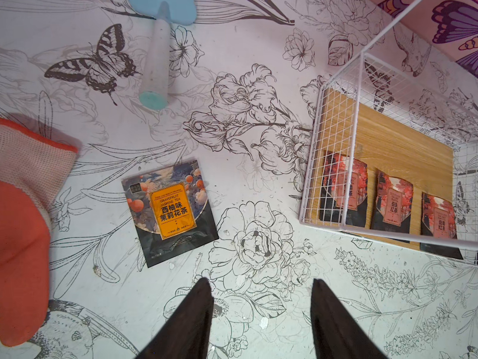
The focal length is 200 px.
Q1. Which direction and how far sideways to align the fingertips with the orange glove? I need it in cm. No need to be exact. Answer in JSON. Count right as positive.
A1. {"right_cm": -22}

Q2. With 6 cm more along my pointing direction, would I still be short of the orange glove? Answer in JSON.
A2. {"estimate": true}

